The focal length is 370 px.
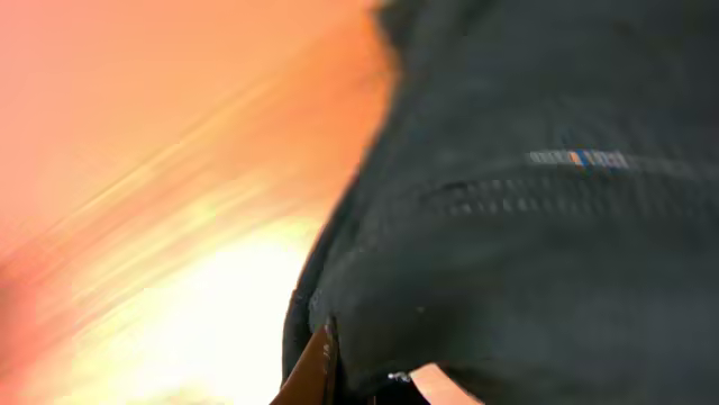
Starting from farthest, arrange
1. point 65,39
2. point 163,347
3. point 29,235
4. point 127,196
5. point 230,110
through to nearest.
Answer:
point 29,235, point 127,196, point 230,110, point 163,347, point 65,39

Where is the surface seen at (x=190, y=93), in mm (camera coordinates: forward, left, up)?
(541, 247, 160)

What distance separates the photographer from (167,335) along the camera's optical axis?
0.492m

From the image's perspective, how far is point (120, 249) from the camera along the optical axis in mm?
597

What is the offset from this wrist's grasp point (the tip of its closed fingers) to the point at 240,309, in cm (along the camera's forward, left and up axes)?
(35.0, 14.1, -9.8)

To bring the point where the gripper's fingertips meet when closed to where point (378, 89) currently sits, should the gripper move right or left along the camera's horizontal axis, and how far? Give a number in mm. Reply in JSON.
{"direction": "right", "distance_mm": 27}

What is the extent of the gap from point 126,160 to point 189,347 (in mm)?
355

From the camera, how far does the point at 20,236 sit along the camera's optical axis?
741mm

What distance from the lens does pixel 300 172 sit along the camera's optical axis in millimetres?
460

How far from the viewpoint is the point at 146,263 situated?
55.5 cm

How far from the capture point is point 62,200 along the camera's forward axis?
675 millimetres

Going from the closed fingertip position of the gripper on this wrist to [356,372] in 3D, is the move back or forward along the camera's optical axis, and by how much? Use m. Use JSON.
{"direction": "back", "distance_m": 0.029}

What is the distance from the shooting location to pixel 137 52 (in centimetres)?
45.6

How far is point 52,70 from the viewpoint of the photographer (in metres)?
0.445

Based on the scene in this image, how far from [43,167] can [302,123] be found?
452 millimetres

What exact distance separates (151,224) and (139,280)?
0.088m

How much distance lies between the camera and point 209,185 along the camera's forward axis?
536 millimetres

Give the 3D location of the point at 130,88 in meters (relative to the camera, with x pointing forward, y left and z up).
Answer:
(0.500, 0.312, 0.156)

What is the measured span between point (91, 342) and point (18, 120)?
343 millimetres

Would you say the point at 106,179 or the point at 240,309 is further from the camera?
the point at 106,179

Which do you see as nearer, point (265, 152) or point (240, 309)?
point (240, 309)

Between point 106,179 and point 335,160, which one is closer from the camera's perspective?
point 335,160

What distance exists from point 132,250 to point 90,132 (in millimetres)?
192

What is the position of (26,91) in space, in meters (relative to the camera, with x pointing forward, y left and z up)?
(0.461, 0.421, 0.140)

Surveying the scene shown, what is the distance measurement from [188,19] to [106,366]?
50.3 cm

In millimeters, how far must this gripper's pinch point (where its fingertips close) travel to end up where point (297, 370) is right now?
32

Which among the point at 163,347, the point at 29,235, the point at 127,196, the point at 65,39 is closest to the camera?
the point at 65,39
